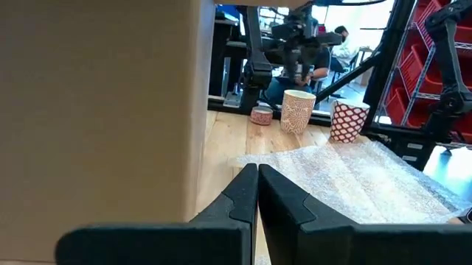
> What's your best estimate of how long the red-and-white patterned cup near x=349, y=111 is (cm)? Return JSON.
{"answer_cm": 11.0}
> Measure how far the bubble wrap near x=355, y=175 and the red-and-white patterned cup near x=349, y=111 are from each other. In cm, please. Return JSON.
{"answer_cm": 18.8}
